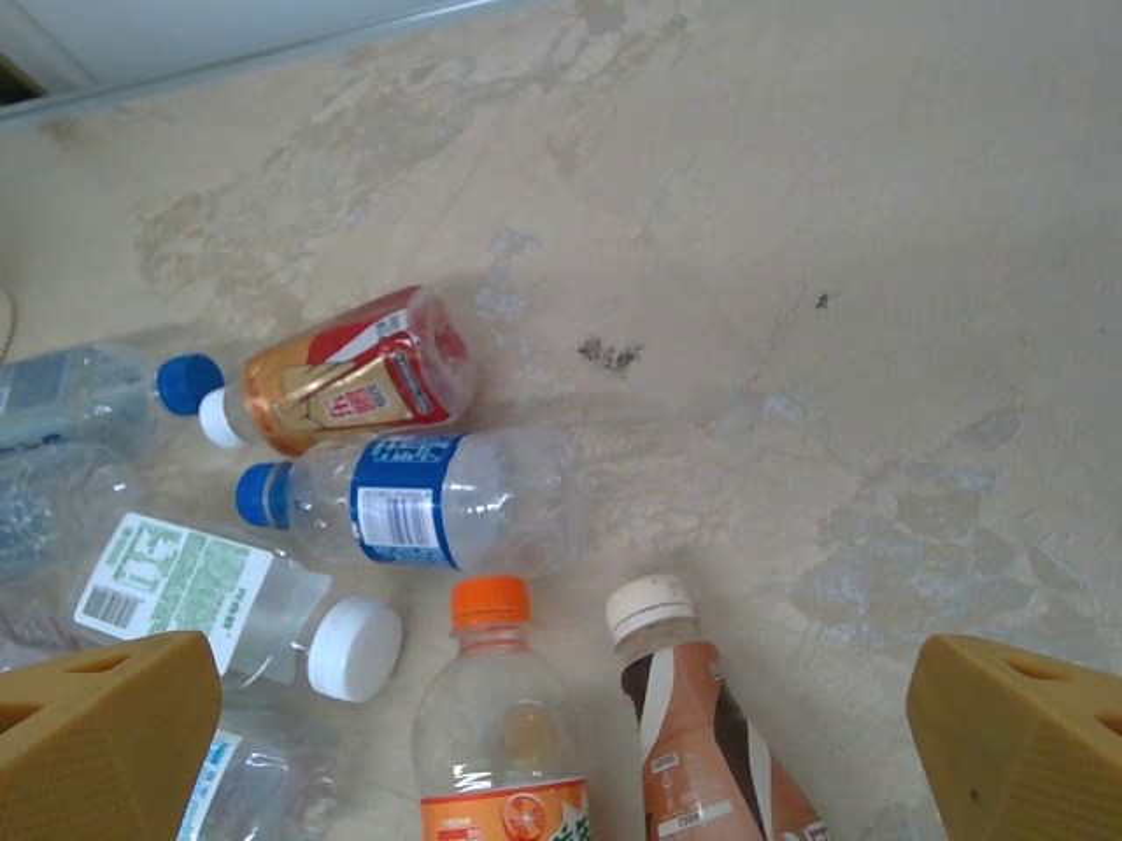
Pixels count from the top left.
Not the length, the width: how wide is the blue-labelled bottle seen at (484,500) in centimetres?
Around 5.1 centimetres, I'd say.

In terms of depth, which comes first from the camera: the orange-capped bottle seen at (497,745) or the white cap seen at (356,643)?
Looks like the orange-capped bottle.

What depth does the camera see the brown bottle seen at (714,784) at in centimetres?
Its depth is about 20.6 centimetres.

